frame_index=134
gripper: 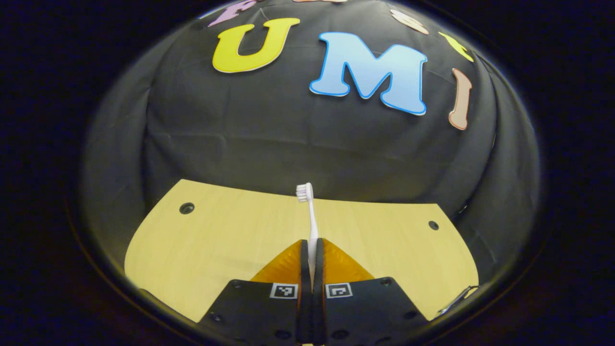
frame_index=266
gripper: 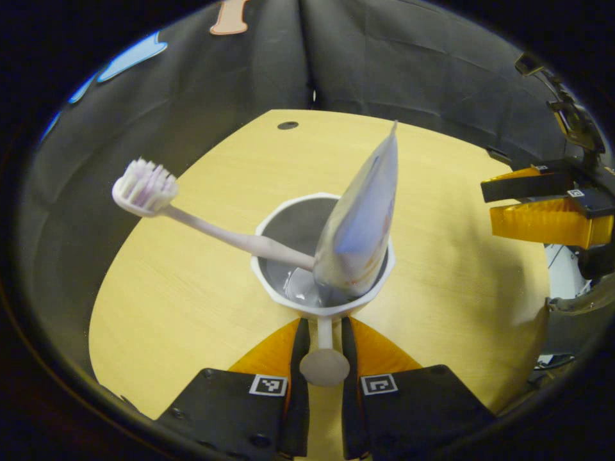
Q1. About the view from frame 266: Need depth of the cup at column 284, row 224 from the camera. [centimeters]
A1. It's roughly 15.3 cm from the lens.

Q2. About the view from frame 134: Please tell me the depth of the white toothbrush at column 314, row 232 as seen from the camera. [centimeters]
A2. 13.8 cm.

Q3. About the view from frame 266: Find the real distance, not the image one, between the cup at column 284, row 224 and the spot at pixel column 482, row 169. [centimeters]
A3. I get 54.2 cm.

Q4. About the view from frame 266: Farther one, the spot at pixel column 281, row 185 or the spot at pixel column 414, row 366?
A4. The spot at pixel column 281, row 185 is deeper.

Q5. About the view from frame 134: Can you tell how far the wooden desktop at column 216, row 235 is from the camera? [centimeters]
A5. I'd say 32.6 cm.

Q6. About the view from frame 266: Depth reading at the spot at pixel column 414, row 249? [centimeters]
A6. 26.5 cm, roughly.

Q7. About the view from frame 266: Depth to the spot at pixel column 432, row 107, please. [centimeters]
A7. Roughly 57.3 cm.

